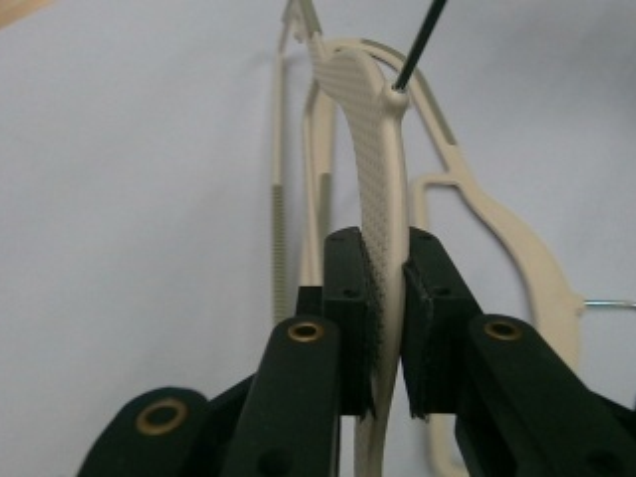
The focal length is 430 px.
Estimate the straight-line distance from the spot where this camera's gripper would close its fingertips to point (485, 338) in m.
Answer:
0.048

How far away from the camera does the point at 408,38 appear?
12.44 inches

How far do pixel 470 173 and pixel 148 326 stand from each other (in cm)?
18.7

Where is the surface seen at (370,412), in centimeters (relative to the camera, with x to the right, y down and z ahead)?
(1.0, 3.3, 8.2)

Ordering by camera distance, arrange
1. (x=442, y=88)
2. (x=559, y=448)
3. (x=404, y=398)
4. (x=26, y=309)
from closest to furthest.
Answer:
1. (x=559, y=448)
2. (x=404, y=398)
3. (x=26, y=309)
4. (x=442, y=88)

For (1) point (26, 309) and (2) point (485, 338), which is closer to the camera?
(2) point (485, 338)

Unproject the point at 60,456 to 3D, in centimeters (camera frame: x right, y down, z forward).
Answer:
(-10.4, 8.8, 17.6)

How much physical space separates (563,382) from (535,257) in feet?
0.555

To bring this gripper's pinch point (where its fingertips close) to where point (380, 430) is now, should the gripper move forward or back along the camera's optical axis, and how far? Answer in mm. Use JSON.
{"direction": "back", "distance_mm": 29}

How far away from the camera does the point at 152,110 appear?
287 millimetres

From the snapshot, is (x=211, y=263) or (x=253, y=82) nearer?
(x=211, y=263)

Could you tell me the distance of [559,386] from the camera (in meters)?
0.057

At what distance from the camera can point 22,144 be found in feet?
0.907

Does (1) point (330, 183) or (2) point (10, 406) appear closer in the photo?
(2) point (10, 406)

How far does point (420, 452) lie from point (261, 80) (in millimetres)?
246

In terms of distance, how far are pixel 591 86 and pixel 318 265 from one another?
223 mm

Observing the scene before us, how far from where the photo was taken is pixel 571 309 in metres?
0.195

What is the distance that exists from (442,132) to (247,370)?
0.581 ft

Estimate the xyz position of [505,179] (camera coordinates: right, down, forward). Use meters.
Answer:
(0.106, -0.033, 0.240)

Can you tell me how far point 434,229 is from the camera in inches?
8.85

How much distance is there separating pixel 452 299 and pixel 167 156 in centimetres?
23.0

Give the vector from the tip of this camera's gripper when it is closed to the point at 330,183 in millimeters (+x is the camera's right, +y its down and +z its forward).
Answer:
(-6, -38, 131)

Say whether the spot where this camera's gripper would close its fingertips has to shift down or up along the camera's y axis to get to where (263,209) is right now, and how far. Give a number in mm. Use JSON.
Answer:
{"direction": "up", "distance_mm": 23}

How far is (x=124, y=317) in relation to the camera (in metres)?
0.208

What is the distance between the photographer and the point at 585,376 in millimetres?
180

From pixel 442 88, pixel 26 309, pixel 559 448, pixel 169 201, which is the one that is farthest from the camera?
pixel 442 88

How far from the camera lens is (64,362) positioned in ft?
0.649
